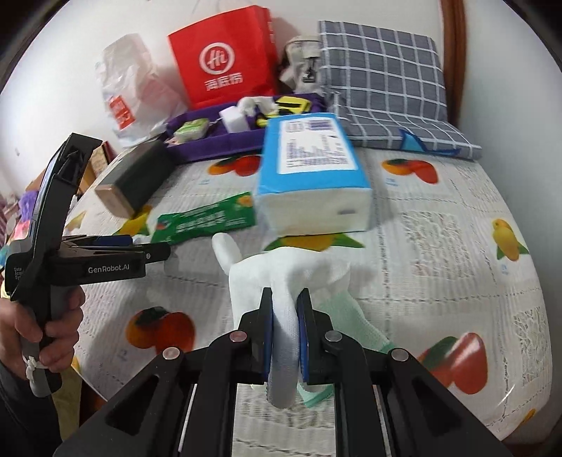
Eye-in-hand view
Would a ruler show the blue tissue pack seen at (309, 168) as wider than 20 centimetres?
no

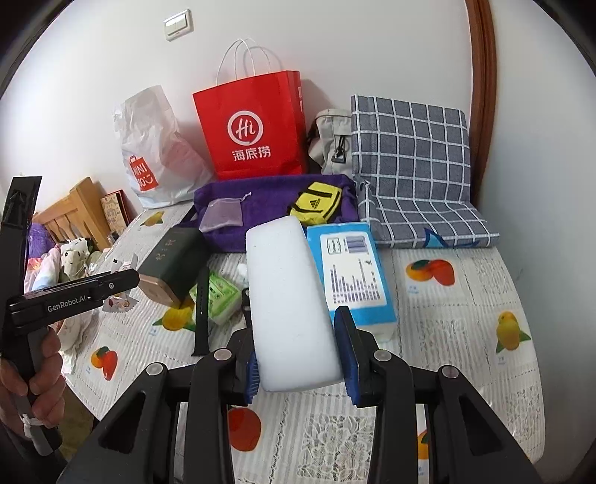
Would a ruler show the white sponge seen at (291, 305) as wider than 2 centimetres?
yes

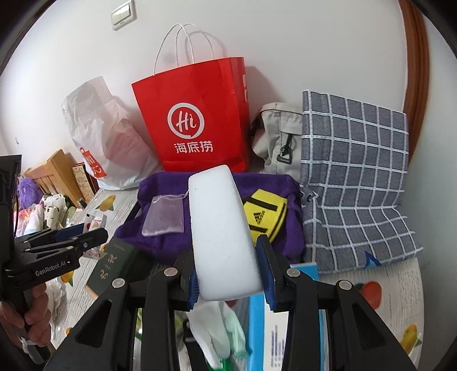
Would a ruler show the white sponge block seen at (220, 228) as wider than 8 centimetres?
no

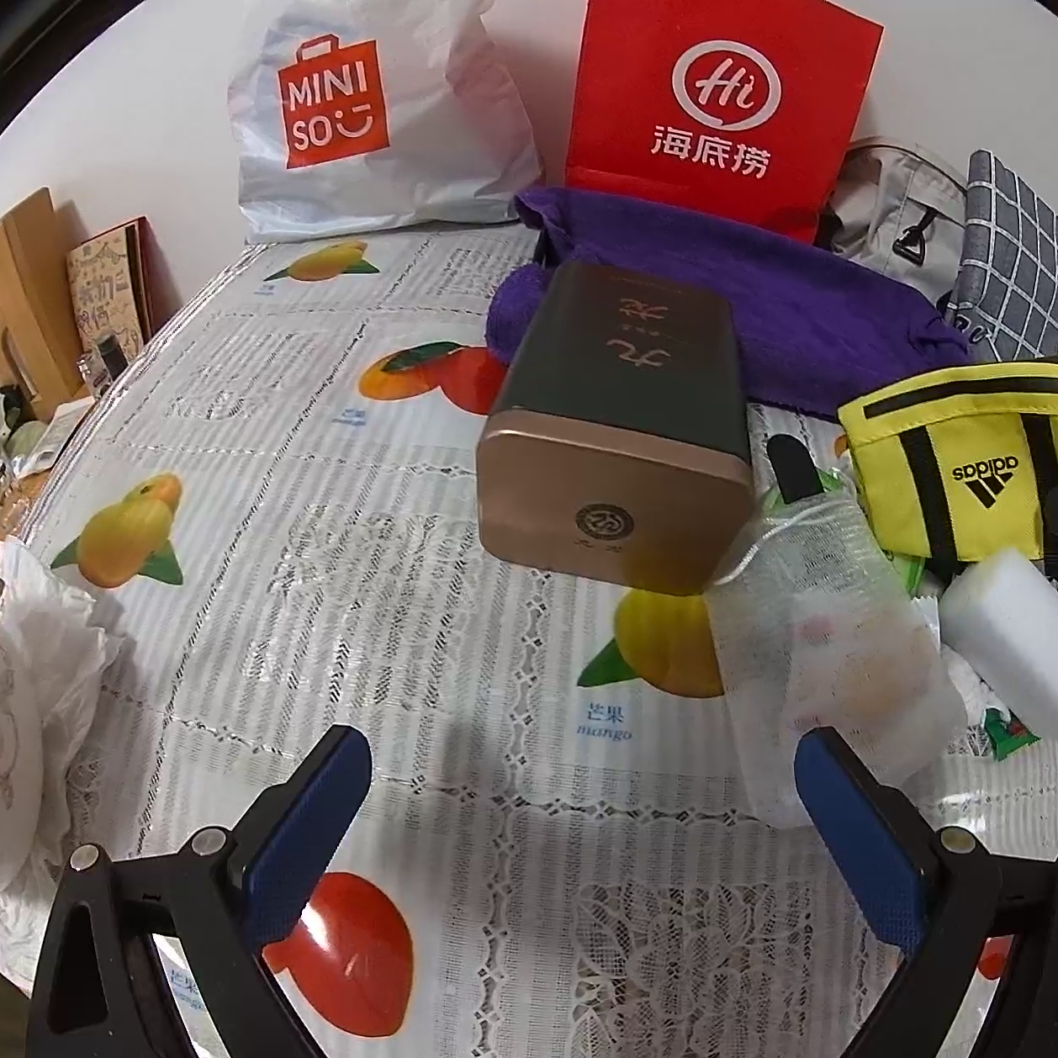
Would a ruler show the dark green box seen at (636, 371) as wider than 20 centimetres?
no

